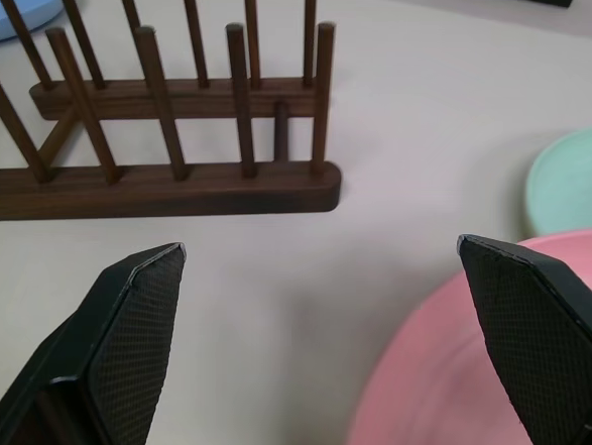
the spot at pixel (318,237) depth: 8.3 inches.
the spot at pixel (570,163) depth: 9.2 inches.
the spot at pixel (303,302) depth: 7.3 inches.
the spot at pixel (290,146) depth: 10.4 inches.
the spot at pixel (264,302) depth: 7.3 inches.
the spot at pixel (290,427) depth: 5.9 inches.
